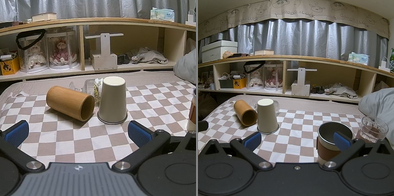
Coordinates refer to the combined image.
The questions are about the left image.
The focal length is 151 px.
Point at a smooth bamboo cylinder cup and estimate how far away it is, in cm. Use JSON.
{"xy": [70, 102], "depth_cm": 36.6}
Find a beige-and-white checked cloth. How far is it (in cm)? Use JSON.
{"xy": [62, 141], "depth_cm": 32.3}
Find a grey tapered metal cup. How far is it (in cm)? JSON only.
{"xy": [112, 101], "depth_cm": 35.2}
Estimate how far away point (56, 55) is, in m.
0.868
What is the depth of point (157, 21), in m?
0.721
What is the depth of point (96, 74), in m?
0.804
